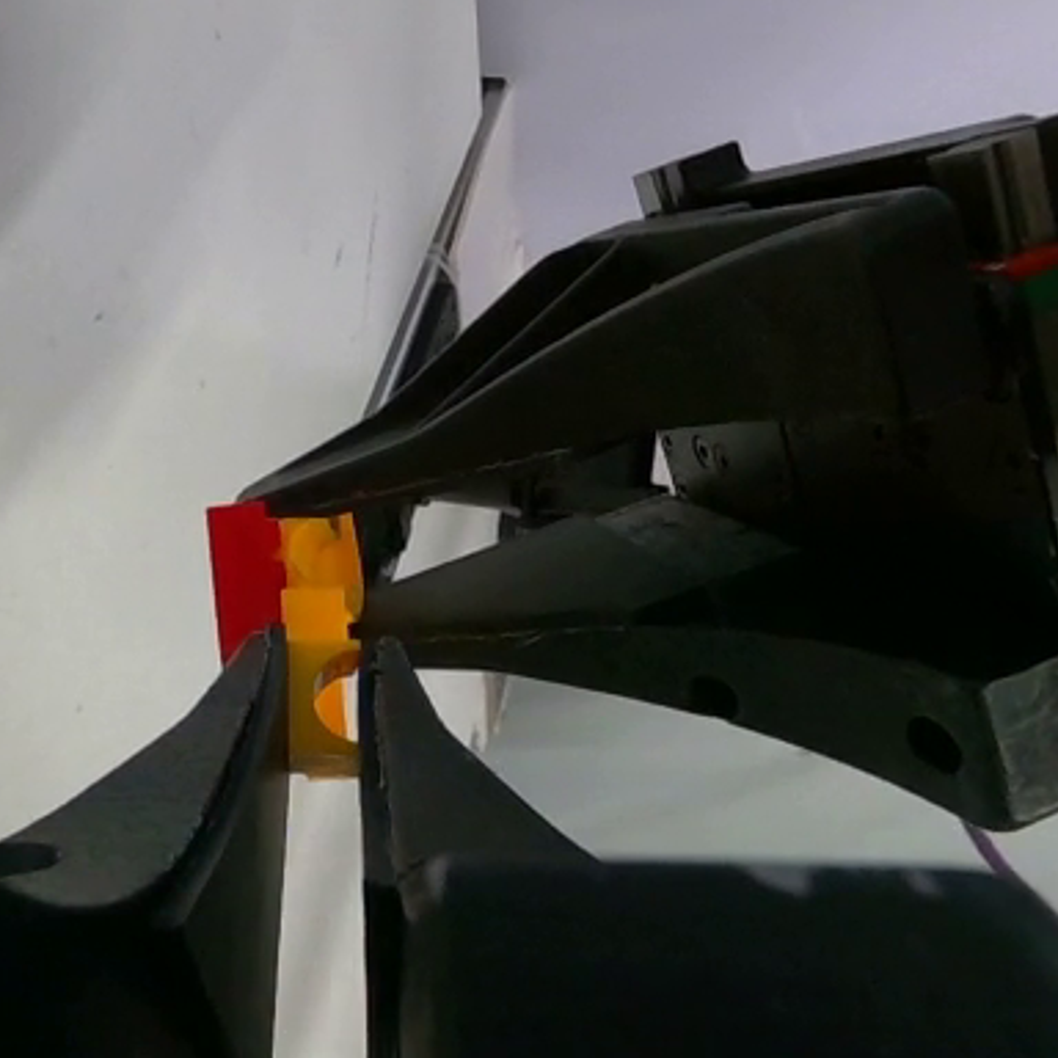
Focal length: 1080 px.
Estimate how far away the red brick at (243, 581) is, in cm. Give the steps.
True size ~ 1.1 cm
Edges: (212, 585), (286, 577)
Apparent size = sqrt((286 - 212)**2 + (585 - 577)**2) = 74 px
Distance from the camera = focal length * true size / apparent size = 1080 * 1.1 / 74 = 16.1 cm
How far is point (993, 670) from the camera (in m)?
0.11
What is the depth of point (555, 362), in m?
0.14
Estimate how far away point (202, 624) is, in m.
0.38
